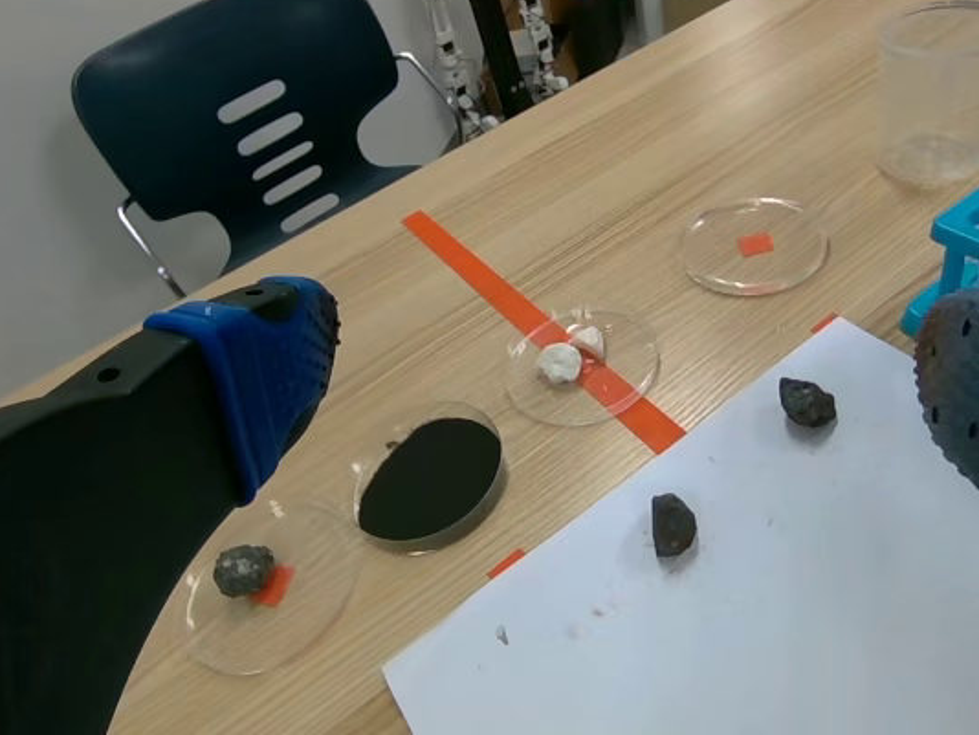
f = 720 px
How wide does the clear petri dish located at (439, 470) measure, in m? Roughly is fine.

0.09 meters

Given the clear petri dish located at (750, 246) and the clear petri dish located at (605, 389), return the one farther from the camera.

the clear petri dish located at (750, 246)

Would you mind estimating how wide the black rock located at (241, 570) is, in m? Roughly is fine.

0.03 meters

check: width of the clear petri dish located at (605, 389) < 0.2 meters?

yep

